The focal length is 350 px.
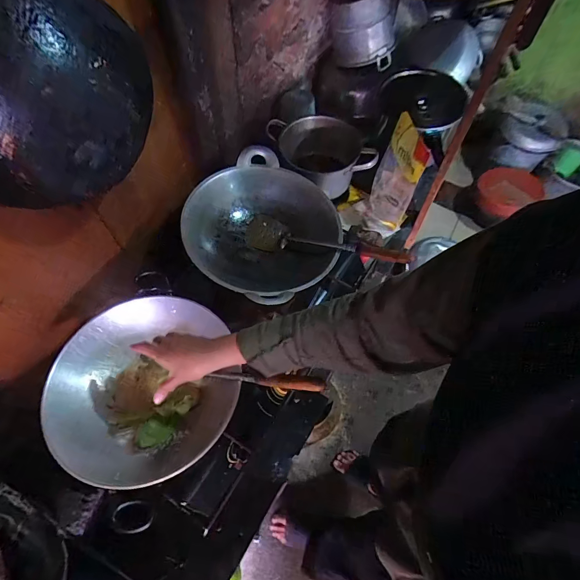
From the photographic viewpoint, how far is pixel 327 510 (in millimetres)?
1175

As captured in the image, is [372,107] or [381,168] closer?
[381,168]

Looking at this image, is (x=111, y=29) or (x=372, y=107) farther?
(x=372, y=107)

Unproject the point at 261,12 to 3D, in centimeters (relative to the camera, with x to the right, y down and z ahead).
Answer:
(-7.2, -67.9, 89.5)

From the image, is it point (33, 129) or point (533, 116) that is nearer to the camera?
point (33, 129)

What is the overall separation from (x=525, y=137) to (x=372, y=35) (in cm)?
104.2

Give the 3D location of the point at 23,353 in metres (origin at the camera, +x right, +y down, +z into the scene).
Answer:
(-0.509, 0.122, 0.650)

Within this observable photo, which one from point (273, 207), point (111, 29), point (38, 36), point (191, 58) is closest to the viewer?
point (38, 36)

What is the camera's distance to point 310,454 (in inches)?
51.83

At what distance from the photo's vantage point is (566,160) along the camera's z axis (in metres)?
1.774

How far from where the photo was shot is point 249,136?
1.059 metres

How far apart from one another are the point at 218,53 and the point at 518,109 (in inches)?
57.62

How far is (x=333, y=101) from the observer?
1263 mm

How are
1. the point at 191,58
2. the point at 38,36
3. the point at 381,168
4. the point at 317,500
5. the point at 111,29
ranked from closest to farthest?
the point at 38,36
the point at 111,29
the point at 191,58
the point at 381,168
the point at 317,500

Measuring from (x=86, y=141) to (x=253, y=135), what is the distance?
67.0 centimetres

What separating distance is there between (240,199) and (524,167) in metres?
1.623

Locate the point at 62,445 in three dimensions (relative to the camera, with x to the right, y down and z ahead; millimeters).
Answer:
(-373, 255, 551)

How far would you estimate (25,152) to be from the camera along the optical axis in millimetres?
427

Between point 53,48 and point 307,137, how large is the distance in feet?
2.548

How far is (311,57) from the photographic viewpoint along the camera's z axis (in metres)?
1.189

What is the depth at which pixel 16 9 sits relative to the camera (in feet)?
1.225

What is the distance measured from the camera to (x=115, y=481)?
0.542 metres

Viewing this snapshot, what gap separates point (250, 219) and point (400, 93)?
2.258 ft
